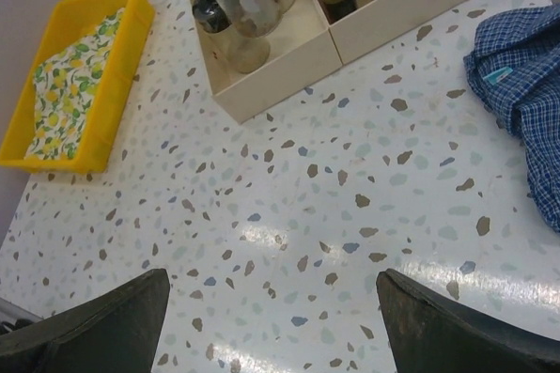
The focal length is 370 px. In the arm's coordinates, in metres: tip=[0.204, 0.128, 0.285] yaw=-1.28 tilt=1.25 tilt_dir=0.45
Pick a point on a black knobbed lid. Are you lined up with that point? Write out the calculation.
Black knobbed lid: pixel (213, 19)
Where the gripper would land if it went straight down: (387, 328)
Gap right in the image ≈ -0.161 m
Gap up in the image ≈ 0.385 m
Image right, in the arm's axes = (cos(yaw), sin(yaw)) = (cos(-1.28), sin(-1.28)) = (0.287, -0.958)
Image up, in the arm's axes = (-sin(yaw), cos(yaw)) = (0.958, 0.287)
Move = gap right × image right + gap up × image up = -0.161 × (0.287, -0.958) + 0.385 × (0.958, 0.287) = (0.323, 0.265) m
Target = tip + move = (0.204, 0.128) + (0.323, 0.265) = (0.527, 0.393) m
Distance to move = √(0.323² + 0.265²) = 0.418 m
Lined up (within 0.02 m)? 0.418 ≥ 0.02, so no
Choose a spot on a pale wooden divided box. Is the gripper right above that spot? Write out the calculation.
Pale wooden divided box: pixel (309, 47)
Where the gripper would land if it went straight down: (387, 328)
Gap right in the image ≈ -0.047 m
Gap up in the image ≈ 0.327 m
Image right, in the arm's axes = (cos(yaw), sin(yaw)) = (cos(-1.28), sin(-1.28)) = (0.287, -0.958)
Image up, in the arm's axes = (-sin(yaw), cos(yaw)) = (0.958, 0.287)
Move = gap right × image right + gap up × image up = -0.047 × (0.287, -0.958) + 0.327 × (0.958, 0.287) = (0.300, 0.139) m
Target = tip + move = (0.204, 0.128) + (0.300, 0.139) = (0.504, 0.267) m
Distance to move = √(0.300² + 0.139²) = 0.331 m
Lined up (within 0.02 m)? 0.331 ≥ 0.02, so no
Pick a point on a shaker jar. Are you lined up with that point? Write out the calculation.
Shaker jar: pixel (255, 18)
Where the gripper would land if it went straight down: (387, 328)
Gap right in the image ≈ -0.093 m
Gap up in the image ≈ 0.339 m
Image right, in the arm's axes = (cos(yaw), sin(yaw)) = (cos(-1.28), sin(-1.28)) = (0.287, -0.958)
Image up, in the arm's axes = (-sin(yaw), cos(yaw)) = (0.958, 0.287)
Move = gap right × image right + gap up × image up = -0.093 × (0.287, -0.958) + 0.339 × (0.958, 0.287) = (0.298, 0.186) m
Target = tip + move = (0.204, 0.128) + (0.298, 0.186) = (0.502, 0.314) m
Distance to move = √(0.298² + 0.186²) = 0.351 m
Lined up (within 0.02 m)? 0.351 ≥ 0.02, so no
